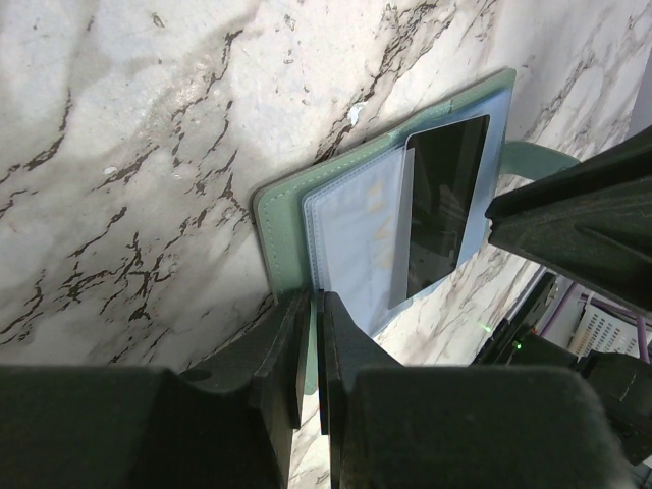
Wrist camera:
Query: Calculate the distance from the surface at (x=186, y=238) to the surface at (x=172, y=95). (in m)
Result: 0.038 metres
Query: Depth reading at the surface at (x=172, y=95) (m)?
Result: 0.093 metres
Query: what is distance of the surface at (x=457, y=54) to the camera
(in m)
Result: 0.166 metres
